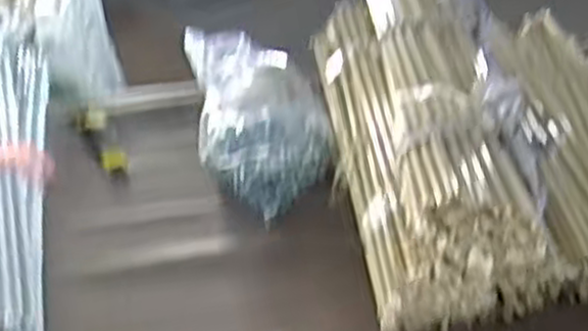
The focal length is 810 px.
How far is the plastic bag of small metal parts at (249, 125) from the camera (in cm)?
113.7
